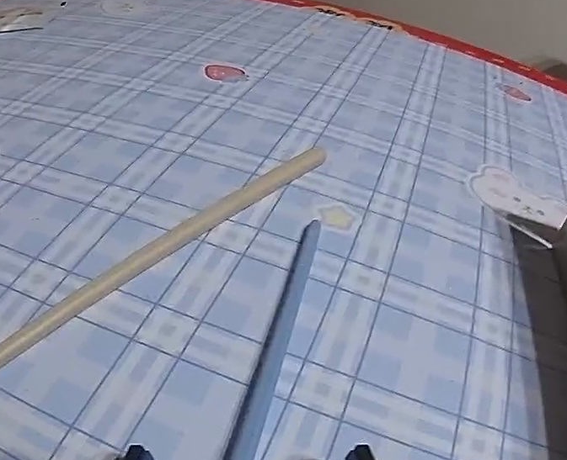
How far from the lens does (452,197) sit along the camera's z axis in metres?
0.237

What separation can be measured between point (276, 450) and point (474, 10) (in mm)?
1163

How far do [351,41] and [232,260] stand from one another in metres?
0.275

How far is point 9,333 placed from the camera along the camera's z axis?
14.6 cm

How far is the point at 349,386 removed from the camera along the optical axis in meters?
0.149

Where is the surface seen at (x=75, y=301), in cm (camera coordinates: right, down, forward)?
(-6.7, 2.2, 15.6)

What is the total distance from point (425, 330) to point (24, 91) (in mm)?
256

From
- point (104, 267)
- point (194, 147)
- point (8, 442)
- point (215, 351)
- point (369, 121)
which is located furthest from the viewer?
point (369, 121)

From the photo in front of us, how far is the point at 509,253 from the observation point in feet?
0.694

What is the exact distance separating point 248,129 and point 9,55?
20.1cm

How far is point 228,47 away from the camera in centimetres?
34.6

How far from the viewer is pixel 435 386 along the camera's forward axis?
0.153 m

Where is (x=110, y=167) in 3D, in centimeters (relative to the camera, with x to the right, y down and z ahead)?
(-7.5, -2.9, 22.0)

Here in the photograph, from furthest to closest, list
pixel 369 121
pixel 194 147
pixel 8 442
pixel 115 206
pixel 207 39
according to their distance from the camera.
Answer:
pixel 207 39 → pixel 369 121 → pixel 194 147 → pixel 115 206 → pixel 8 442

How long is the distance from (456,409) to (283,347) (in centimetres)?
5.8

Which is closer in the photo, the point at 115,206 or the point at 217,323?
the point at 217,323

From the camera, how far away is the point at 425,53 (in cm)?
40.2

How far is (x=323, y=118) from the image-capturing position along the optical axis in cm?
27.7

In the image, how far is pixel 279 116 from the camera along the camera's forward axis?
0.897ft

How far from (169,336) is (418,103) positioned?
0.764 feet

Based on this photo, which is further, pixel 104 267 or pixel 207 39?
pixel 207 39

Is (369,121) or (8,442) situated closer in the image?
(8,442)

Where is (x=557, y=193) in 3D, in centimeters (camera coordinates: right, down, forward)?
(15.3, -2.6, 26.3)
